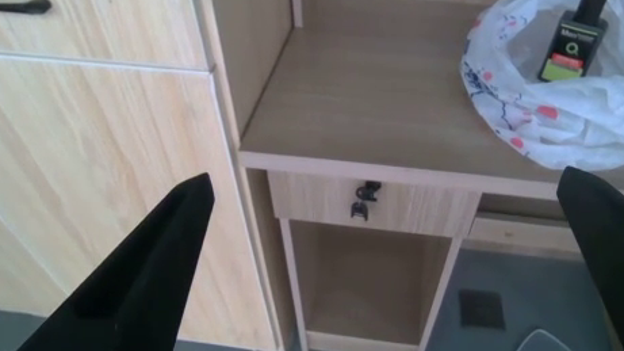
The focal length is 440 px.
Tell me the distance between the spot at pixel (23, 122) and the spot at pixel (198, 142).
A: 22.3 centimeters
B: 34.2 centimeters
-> A
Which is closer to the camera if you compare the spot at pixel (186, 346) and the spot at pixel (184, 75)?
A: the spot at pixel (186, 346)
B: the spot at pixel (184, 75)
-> B
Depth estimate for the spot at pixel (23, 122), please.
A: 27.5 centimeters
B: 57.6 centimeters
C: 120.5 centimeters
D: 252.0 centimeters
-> B
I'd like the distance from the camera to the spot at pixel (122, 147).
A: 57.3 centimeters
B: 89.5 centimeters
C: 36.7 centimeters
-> A
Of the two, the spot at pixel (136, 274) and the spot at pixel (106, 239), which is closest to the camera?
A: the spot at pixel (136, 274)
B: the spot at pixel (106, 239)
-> A
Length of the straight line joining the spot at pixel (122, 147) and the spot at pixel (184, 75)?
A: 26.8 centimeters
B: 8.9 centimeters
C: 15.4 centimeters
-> C
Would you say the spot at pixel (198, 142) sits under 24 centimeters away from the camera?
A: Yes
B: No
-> B
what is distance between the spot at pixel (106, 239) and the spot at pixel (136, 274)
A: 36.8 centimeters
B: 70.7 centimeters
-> B
